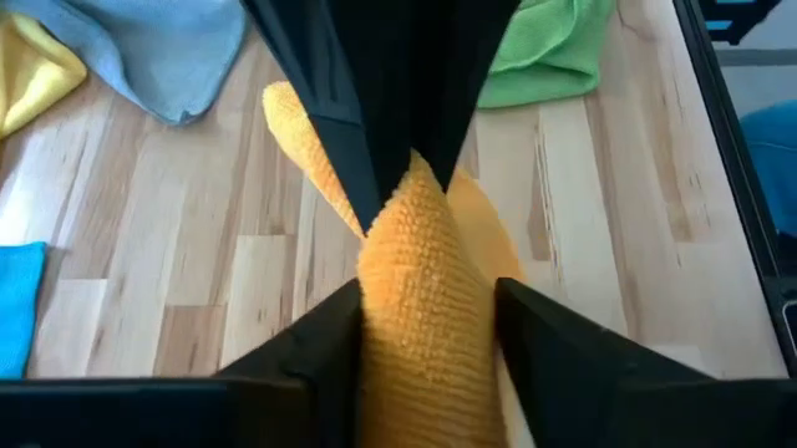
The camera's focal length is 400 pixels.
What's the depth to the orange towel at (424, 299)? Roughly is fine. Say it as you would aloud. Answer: nine centimetres
